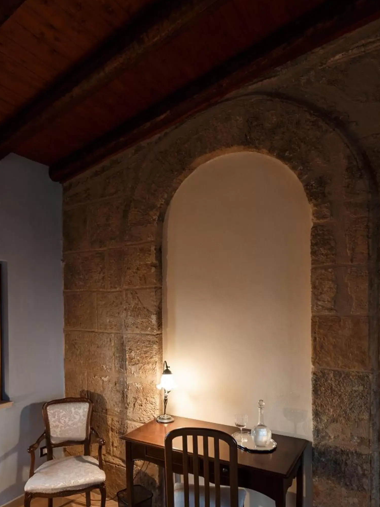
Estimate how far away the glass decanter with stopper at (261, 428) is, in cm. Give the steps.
Opposite edges: (258, 400), (268, 446)
Actual size ≈ 28.4 cm
Apparent size = √((268 - 258)² + (446 - 400)²) = 47 px
Focal length ≈ 370 px
Distance from the camera = focal length × actual size / apparent size = 370 × 28.4 / 47 = 223.6 cm
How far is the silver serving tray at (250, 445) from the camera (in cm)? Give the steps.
Opposite edges: (232, 436), (276, 447)
Actual size ≈ 27.6 cm
Apparent size = √((276 - 232)² + (447 - 436)²) = 45 px
Distance from the camera = focal length × actual size / apparent size = 370 × 27.6 / 45 = 226.9 cm
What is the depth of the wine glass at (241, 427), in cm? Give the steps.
Opposite edges: (247, 415), (240, 442)
Actual size ≈ 18.5 cm
Apparent size = √((247 - 240)² + (442 - 415)²) = 28 px
Distance from the camera = focal length × actual size / apparent size = 370 × 18.5 / 28 = 244.5 cm
